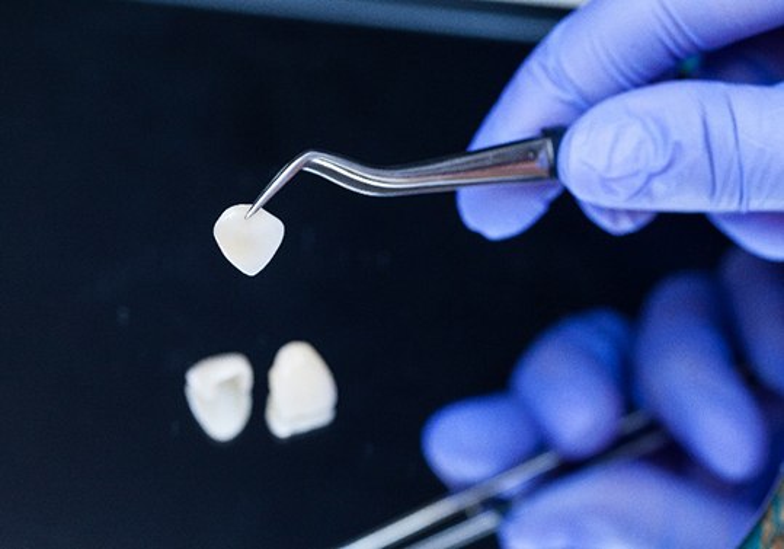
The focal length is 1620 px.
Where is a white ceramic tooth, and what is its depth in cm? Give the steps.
Position in the image: (300, 390)
Endpoints: (296, 433), (303, 341)
Apparent size = sqrt((303 - 296)^2 + (433 - 341)^2) = 92 px
Real size ≈ 1.2 cm
Depth = focal length * real size / apparent size = 1620 * 1.2 / 92 = 21.1 cm
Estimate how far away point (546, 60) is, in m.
0.20
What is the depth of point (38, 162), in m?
0.21
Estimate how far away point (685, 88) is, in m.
0.18
